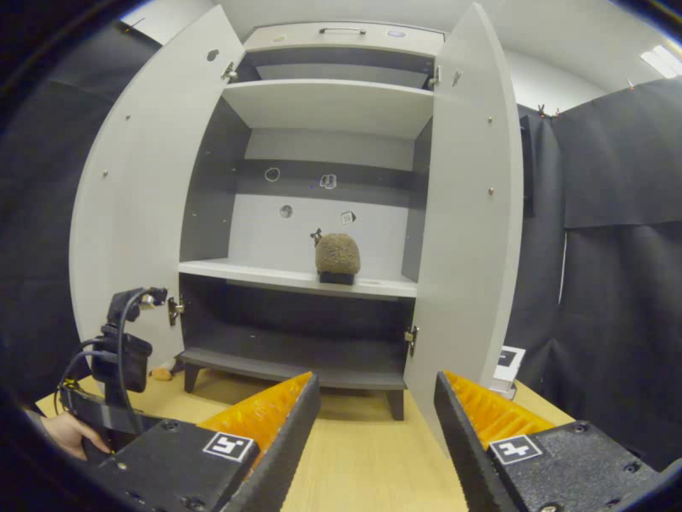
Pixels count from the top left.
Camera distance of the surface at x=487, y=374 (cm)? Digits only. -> 19.9
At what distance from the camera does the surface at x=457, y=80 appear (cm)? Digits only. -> 33.3
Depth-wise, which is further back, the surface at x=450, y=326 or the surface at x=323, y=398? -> surface at x=323, y=398
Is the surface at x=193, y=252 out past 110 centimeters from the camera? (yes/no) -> No
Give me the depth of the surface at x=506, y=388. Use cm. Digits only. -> 46.9
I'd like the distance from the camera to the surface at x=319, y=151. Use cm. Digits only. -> 71.5
